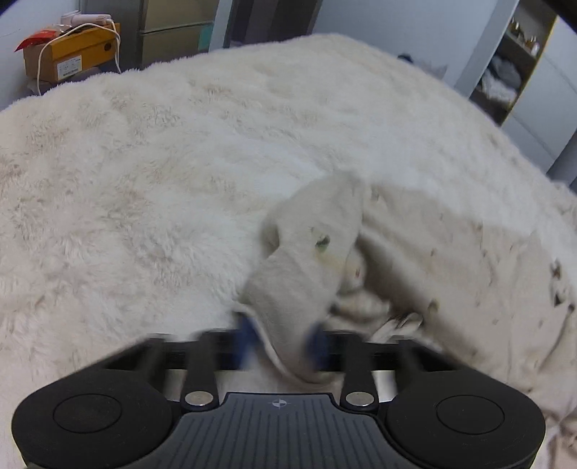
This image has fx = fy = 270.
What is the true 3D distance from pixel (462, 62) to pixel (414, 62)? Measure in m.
Approximately 0.47 m

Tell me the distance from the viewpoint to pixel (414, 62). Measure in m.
Approximately 1.76 m

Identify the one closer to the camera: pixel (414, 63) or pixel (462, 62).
Pixel (462, 62)

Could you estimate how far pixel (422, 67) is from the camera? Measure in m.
Approximately 1.74 m

